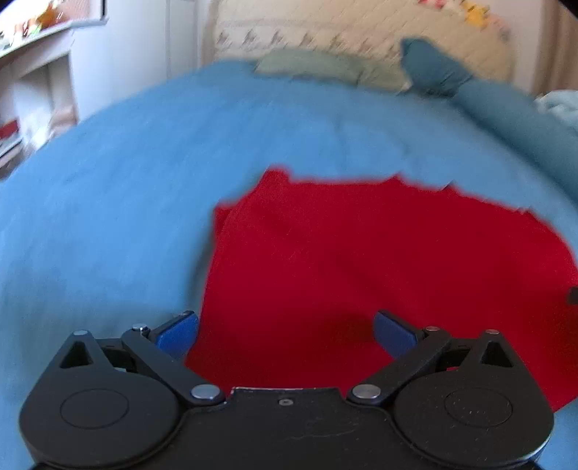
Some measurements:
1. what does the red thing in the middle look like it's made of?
It looks like soft fabric.
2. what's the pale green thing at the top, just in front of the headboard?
It looks like a pillow or cushion.
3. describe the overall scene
A bed with a blue cover fills most of the view, with a crumpled piece of red cloth lying on it. Pillows and a pale headboard are blurry at the far end. The black gripper fingers show along the bottom edge.
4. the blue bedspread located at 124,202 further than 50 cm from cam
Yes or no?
no
